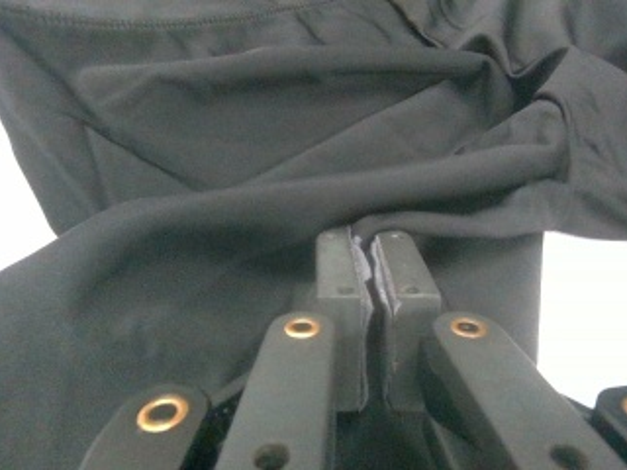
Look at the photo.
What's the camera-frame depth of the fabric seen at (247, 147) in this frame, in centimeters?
Roughly 14.6 centimeters.
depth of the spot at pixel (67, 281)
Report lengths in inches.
Roughly 3.8 inches.
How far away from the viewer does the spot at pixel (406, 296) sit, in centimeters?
Roughly 7.6 centimeters.
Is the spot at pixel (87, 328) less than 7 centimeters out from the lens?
No.
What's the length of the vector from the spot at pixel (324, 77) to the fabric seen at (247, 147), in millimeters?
Roughly 43 millimeters.
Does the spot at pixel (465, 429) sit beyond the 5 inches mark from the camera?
No.
